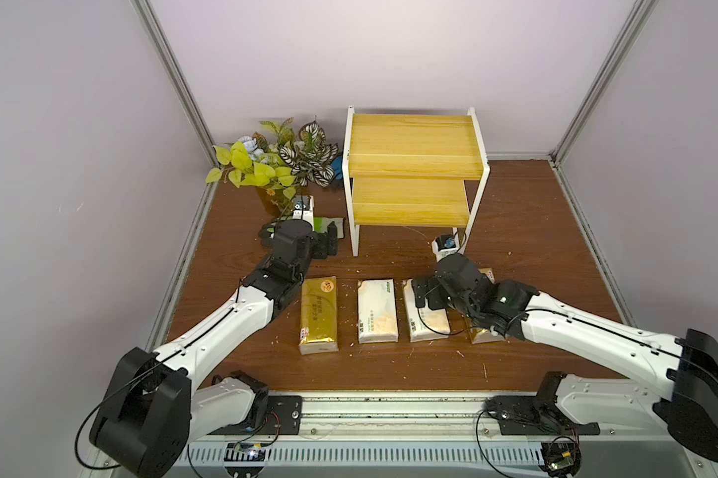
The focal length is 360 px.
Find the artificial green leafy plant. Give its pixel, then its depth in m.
(280, 156), 0.849 m
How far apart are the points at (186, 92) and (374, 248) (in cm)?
70.4
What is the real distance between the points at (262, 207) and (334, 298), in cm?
39.5
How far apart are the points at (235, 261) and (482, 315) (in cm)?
68.5
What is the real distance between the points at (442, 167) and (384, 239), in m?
0.359
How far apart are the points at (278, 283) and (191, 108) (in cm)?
72.0
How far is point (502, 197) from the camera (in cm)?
113.0
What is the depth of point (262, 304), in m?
0.569
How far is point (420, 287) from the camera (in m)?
0.735
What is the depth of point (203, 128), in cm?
114.9
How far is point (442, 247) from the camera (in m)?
0.729
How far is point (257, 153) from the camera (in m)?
0.949
